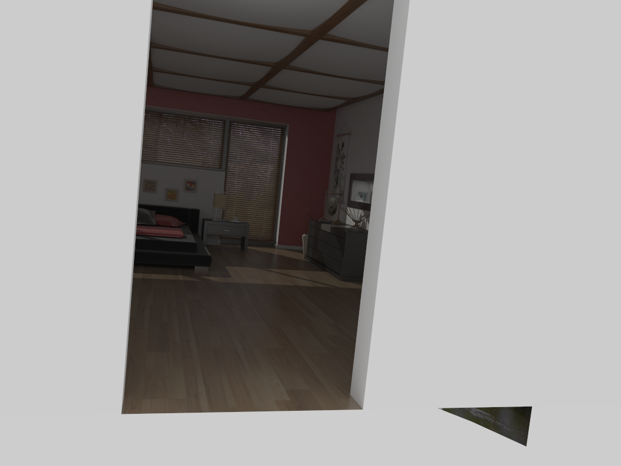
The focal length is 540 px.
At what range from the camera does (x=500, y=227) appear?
2.91 m

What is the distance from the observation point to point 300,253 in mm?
8773

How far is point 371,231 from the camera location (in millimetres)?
2884

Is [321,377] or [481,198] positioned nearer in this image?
[481,198]

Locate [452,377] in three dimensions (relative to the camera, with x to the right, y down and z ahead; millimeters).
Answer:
(778, 788, 2943)

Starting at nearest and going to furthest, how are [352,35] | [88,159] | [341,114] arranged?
[88,159], [352,35], [341,114]

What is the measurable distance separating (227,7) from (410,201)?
2.11 meters

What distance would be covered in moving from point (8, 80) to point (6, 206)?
0.52 metres

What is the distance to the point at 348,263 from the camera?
21.9ft

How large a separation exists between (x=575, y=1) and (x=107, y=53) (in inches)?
94.8

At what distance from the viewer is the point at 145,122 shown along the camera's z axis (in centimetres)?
855

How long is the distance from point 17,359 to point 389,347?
69.1 inches

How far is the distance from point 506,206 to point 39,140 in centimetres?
231

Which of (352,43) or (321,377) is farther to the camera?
(352,43)

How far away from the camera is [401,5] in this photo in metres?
2.73

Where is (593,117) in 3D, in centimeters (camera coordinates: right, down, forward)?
(158, -64, 300)

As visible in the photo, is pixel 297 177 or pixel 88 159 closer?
pixel 88 159

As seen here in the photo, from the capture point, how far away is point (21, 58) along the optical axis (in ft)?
7.27

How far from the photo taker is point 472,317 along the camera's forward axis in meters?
2.93

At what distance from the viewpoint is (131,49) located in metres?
2.32

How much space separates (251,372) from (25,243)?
1.48 meters

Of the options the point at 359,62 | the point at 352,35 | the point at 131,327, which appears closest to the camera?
the point at 131,327

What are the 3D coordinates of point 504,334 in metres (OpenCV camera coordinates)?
(1.08, 0.56, 3.00)
